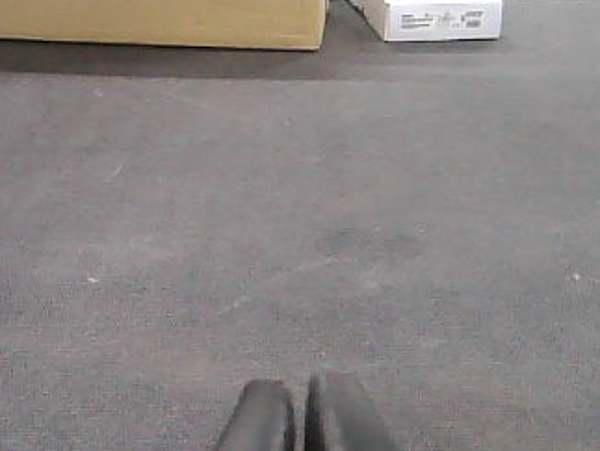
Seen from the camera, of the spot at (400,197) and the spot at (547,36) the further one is the spot at (547,36).
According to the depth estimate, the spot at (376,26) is 1083 mm from the camera.
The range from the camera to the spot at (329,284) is 520 mm.
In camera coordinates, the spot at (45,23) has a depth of 1004 mm.
